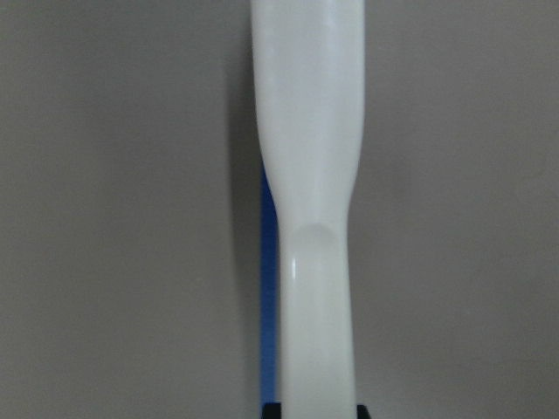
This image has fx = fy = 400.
(1) Would you say pixel x=512, y=383 sits under 20 centimetres away from the camera? Write 1 for yes and 0 for no.
Solution: 0
(2) Say whether pixel x=467, y=377 is located less than 50 centimetres from the camera that shot this. Write 1 for yes and 0 for no.
Solution: 1
(3) Report the depth value at pixel x=311, y=17. (Unit: centimeters)
Solution: ~13.8 centimetres
(4) Give me the range from the camera to pixel x=256, y=404. (Unit: centimeters)
Solution: ~25.8 centimetres
